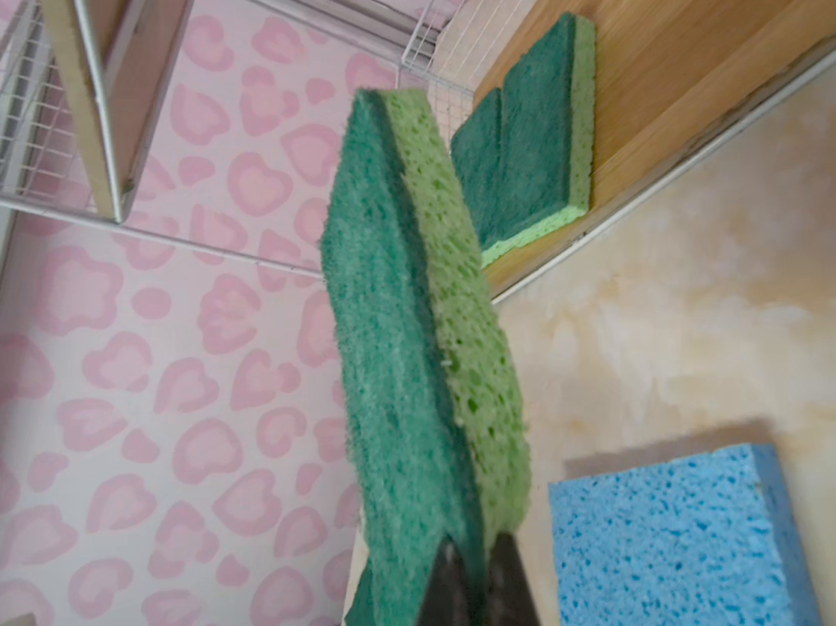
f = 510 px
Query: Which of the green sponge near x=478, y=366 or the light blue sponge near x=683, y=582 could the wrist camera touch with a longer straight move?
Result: the light blue sponge
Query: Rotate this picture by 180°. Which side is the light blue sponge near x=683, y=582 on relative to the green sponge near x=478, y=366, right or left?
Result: left
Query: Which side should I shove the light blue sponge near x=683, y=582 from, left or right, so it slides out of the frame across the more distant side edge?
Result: right
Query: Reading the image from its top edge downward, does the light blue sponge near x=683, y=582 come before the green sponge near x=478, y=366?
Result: no
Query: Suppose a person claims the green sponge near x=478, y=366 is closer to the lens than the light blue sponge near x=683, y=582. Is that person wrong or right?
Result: right
